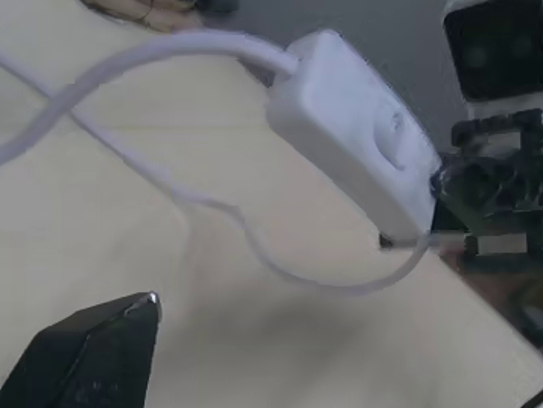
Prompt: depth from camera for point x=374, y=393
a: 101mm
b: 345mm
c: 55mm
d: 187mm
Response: b: 345mm

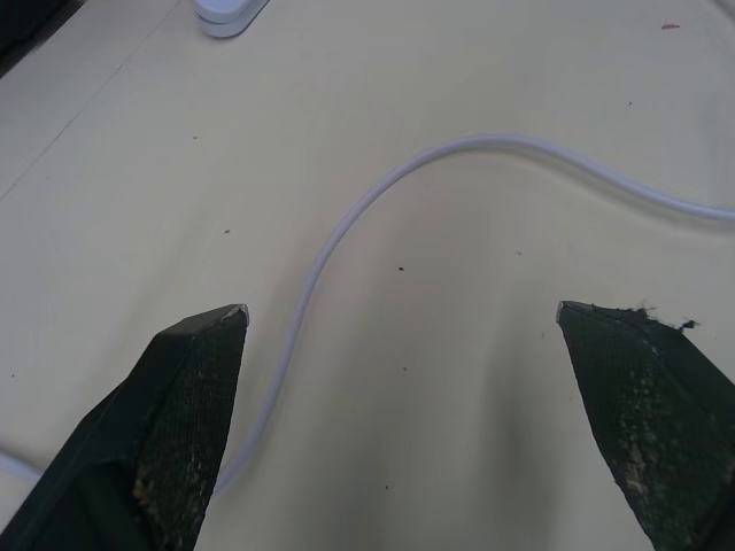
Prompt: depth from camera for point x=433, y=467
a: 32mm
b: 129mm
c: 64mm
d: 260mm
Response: b: 129mm

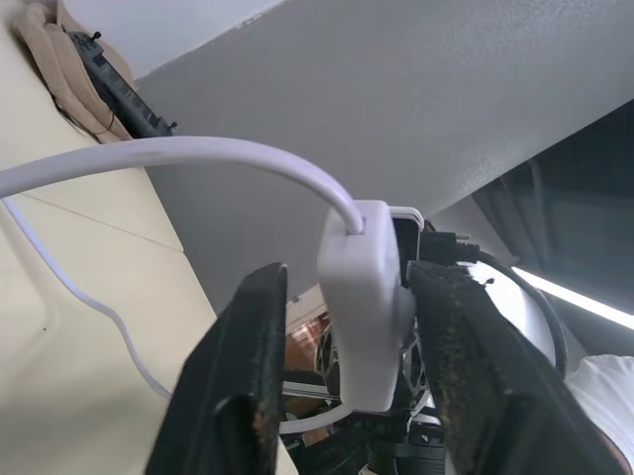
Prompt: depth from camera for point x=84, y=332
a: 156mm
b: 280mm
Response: b: 280mm

